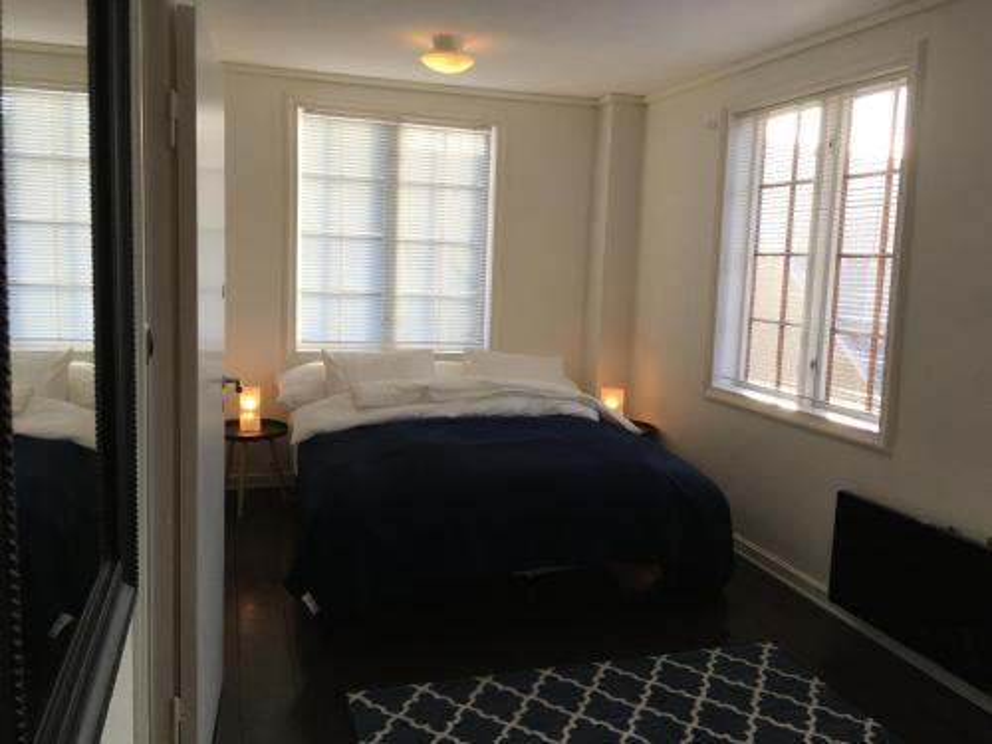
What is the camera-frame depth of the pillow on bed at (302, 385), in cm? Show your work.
Opposite edges: (277, 393), (326, 377)
Actual span across the view: about 27.4 cm
Apparent span = sqrt((326 - 277)^2 + (393 - 377)^2) = 52 px
Focal length: about 850 px
Depth = focal length * actual span / apparent span = 850 * 27.4 / 52 = 447.9 cm
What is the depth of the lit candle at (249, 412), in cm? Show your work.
Opposite edges: (249, 385), (249, 433)
Actual span across the view: about 25.4 cm
Apparent span = 433 - 385 = 48 px
Depth = focal length * actual span / apparent span = 850 * 25.4 / 48 = 449.8 cm
